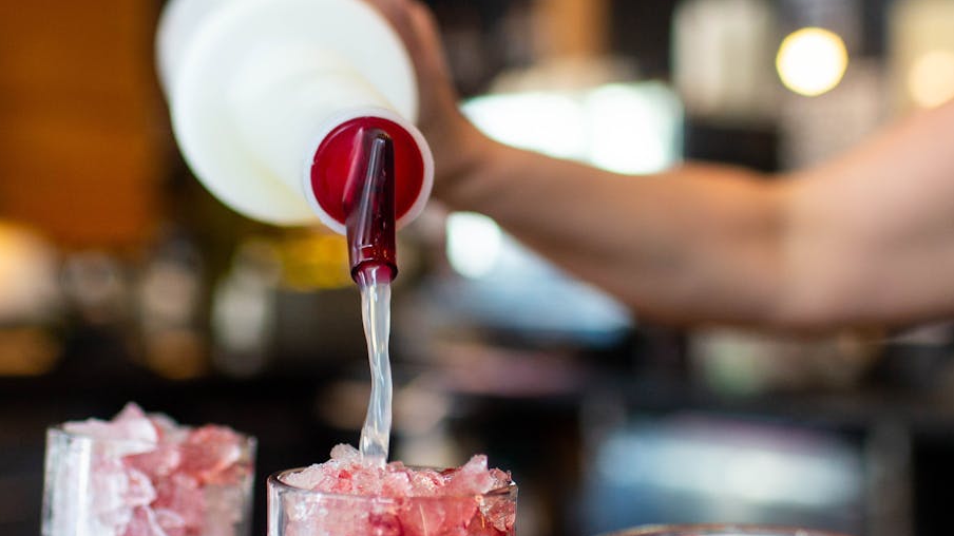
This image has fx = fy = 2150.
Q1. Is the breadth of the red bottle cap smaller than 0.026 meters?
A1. no

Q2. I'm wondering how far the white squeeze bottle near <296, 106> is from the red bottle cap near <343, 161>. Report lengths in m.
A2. 0.09 meters

